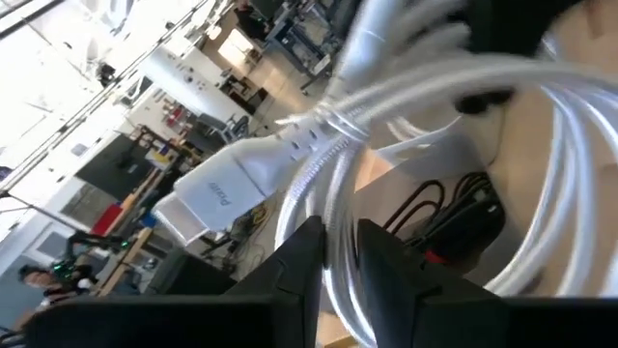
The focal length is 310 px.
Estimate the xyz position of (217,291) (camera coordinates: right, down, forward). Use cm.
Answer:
(-80.3, 97.6, 265.9)

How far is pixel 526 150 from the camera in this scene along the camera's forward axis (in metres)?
0.329

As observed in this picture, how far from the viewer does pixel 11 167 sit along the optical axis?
3445 mm

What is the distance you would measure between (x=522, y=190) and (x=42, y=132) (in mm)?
4735

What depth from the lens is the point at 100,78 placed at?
3.905 meters

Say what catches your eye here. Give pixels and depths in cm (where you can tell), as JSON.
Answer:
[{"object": "coil", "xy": [332, 209], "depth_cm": 10.5}, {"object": "flat white plug", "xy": [227, 193]}]

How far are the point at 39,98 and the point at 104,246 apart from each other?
90.94 inches

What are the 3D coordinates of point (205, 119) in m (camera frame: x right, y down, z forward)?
(-1.368, -0.738, 4.005)

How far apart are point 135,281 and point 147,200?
0.739 m

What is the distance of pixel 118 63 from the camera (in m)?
3.988

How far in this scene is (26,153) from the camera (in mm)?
3526

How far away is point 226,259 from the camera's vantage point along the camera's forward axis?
3.152 m

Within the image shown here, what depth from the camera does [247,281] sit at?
0.209 ft

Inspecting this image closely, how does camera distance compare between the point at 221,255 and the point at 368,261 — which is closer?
the point at 368,261

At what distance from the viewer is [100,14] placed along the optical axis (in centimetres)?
378.4

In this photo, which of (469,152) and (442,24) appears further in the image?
(469,152)

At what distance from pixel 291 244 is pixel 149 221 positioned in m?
3.244

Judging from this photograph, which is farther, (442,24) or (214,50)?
(214,50)
